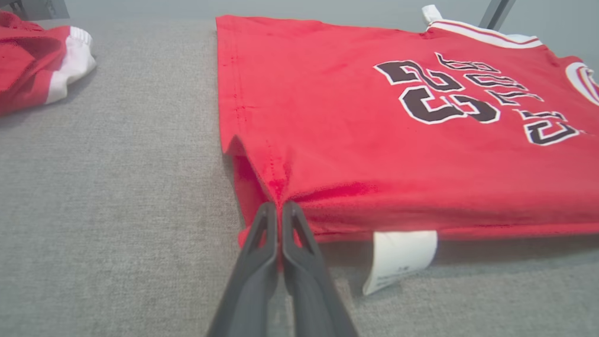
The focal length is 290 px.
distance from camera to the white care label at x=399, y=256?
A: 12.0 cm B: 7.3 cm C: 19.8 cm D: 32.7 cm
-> A: 12.0 cm
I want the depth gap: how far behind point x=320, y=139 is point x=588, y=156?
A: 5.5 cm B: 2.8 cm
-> B: 2.8 cm
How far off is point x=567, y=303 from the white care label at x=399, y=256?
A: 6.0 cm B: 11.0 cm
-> B: 11.0 cm
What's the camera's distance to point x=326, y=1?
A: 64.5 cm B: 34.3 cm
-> A: 64.5 cm
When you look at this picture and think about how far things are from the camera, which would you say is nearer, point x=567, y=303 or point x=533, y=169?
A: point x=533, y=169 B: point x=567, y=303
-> B: point x=567, y=303
